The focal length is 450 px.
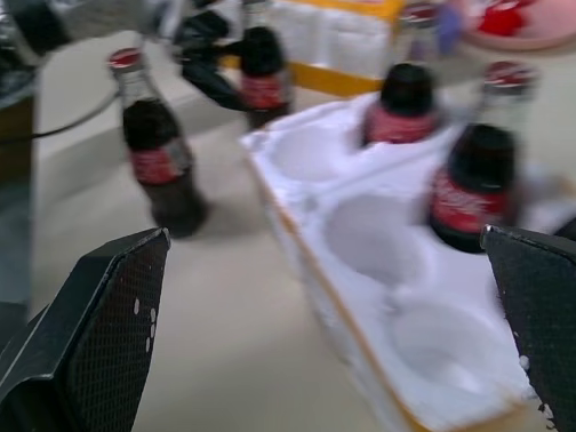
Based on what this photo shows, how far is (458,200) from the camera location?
28.5 centimetres

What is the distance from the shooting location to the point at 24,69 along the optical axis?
0.419 meters

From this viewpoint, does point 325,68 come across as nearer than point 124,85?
No

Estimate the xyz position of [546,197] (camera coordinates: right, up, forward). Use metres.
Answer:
(0.167, 0.012, 0.299)

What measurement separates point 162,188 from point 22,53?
196 mm

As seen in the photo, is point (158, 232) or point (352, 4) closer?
point (158, 232)

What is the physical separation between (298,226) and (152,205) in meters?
0.162

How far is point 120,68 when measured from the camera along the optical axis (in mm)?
315

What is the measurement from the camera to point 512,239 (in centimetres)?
9.4

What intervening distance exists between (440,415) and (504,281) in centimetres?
14.6

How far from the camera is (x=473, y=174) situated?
274mm

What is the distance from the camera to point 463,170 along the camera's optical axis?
10.84 inches

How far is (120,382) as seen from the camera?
0.069m

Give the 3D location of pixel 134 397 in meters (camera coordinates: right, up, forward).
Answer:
(-0.026, -0.031, 0.074)

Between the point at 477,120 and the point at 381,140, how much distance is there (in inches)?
3.65

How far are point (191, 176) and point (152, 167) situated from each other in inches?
1.51

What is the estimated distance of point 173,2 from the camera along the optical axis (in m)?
0.421

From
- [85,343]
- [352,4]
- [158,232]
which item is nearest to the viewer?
[85,343]

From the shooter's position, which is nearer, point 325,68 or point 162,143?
point 162,143

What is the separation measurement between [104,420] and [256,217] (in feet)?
1.232

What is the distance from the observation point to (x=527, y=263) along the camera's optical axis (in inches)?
3.46

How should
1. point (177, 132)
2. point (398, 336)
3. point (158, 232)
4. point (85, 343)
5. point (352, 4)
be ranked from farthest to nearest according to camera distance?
point (352, 4) → point (177, 132) → point (398, 336) → point (158, 232) → point (85, 343)

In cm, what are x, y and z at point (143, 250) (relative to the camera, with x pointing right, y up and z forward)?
(-2.7, -0.7, 8.3)
